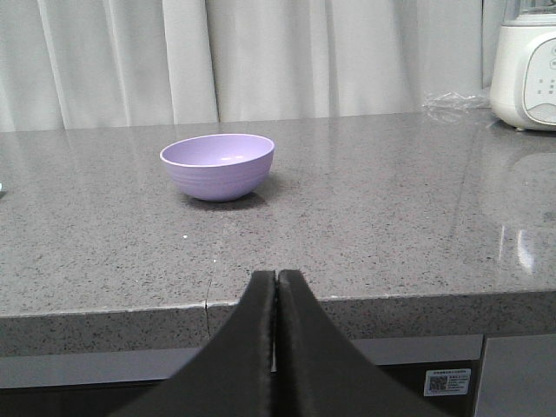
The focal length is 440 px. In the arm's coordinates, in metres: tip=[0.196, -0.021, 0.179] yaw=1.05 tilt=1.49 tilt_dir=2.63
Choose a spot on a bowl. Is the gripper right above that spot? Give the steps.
Bowl: at (213, 167)
Going straight down, the gripper lands at: (278, 305)
Error right in the picture ≈ -0.069 m
Error up in the picture ≈ 0.323 m
Picture right, in the arm's axes = (cos(yaw), sin(yaw)) = (cos(1.05), sin(1.05)) = (0.498, 0.867)
Picture up, in the arm's axes = (-sin(yaw), cos(yaw)) = (-0.867, 0.498)
Move = error right × picture right + error up × picture up = -0.069 × (0.498, 0.867) + 0.323 × (-0.867, 0.498) = (-0.314, 0.101) m
New position = tip + move = (0.196, -0.021) + (-0.314, 0.101) = (-0.118, 0.080) m
Length of the move = √((-0.314)² + 0.101²) = 0.330 m
Lined up (within 0.02 m)? 0.330 ≥ 0.02, so no
